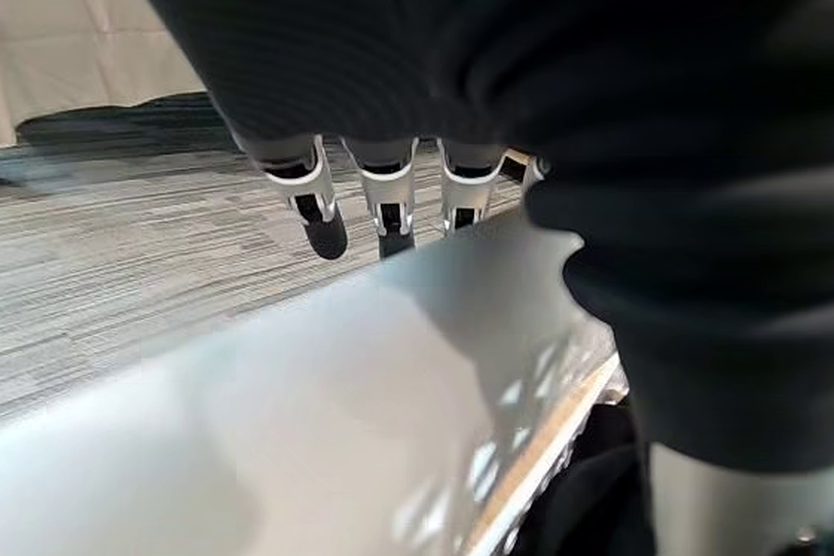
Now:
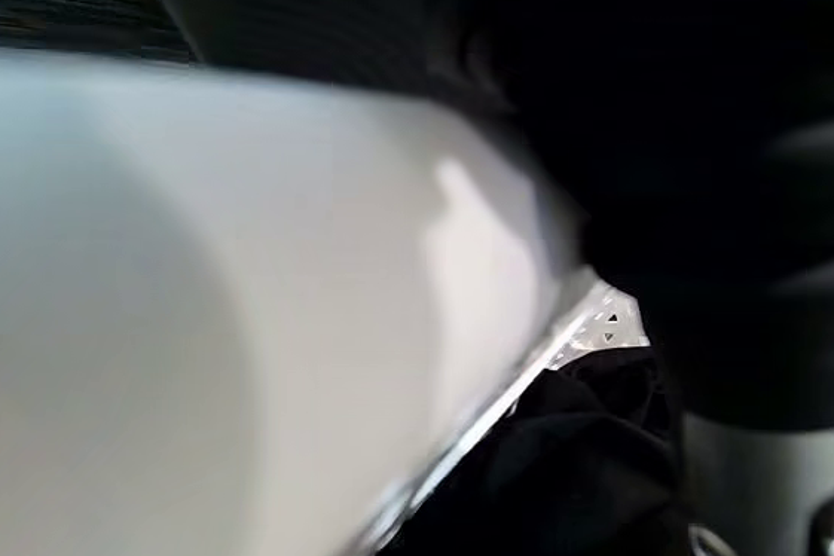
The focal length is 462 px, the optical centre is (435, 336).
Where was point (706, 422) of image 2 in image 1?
on the gripper
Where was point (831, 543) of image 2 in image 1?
on the gripper
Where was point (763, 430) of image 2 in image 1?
on the gripper
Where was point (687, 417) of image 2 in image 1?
on the gripper
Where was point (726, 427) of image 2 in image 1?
on the gripper
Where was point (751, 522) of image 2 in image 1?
on the gripper
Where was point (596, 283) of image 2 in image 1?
on the gripper
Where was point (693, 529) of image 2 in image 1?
on the gripper
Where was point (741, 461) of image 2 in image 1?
on the gripper
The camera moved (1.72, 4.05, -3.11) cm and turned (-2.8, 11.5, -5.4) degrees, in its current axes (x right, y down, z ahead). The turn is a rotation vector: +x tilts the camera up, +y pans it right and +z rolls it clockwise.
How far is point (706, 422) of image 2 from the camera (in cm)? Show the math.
Same point in image 1: it moves with the camera, so can't triangulate
Depth by eye ≈ 7.7 cm
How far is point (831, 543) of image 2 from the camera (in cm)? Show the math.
Same point in image 1: it moves with the camera, so can't triangulate
Depth by eye ≈ 8.2 cm
